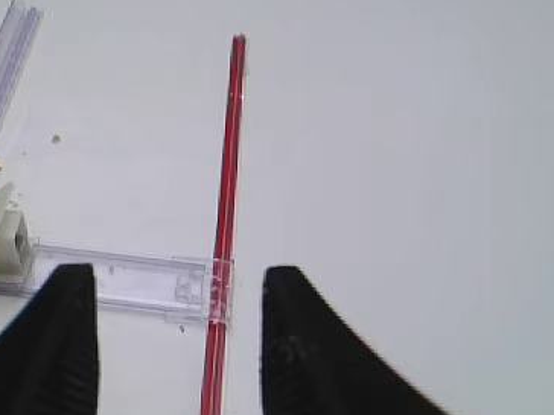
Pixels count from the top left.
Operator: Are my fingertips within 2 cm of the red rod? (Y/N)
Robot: N
